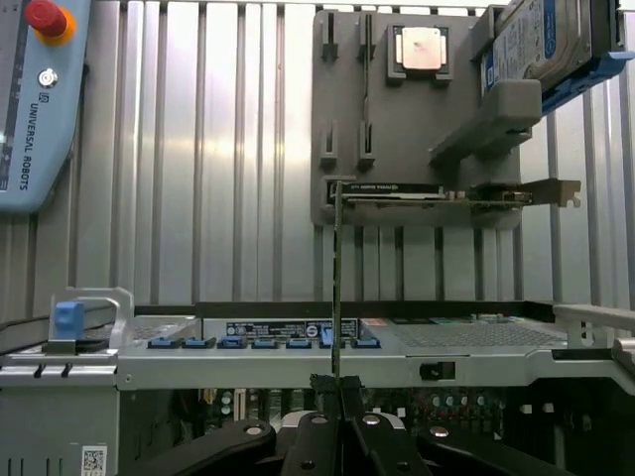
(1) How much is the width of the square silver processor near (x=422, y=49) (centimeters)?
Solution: 4.7 cm
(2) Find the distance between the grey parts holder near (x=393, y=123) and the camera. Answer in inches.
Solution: 15.2 in
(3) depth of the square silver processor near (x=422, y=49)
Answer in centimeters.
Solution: 37.8 cm
